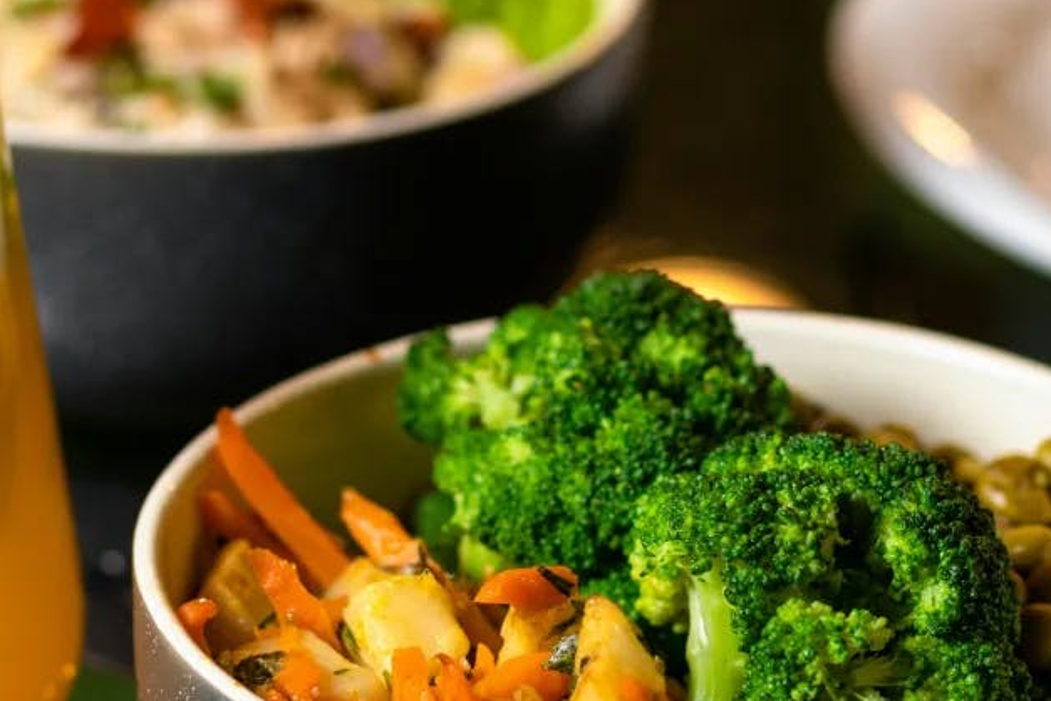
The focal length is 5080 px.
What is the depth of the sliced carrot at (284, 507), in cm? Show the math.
Edges: (215, 427), (337, 578)
Real span ~ 2.5 cm
Apparent span = sqrt((337 - 215)**2 + (578 - 427)**2) = 194 px
Distance from the camera = focal length * real span / apparent span = 5080 * 2.5 / 194 = 65.5 cm
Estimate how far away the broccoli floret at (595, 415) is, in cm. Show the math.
Edges: (399, 415), (794, 415)
Real span ~ 5.2 cm
Apparent span = 794 - 399 = 395 px
Distance from the camera = focal length * real span / apparent span = 5080 * 5.2 / 395 = 66.9 cm
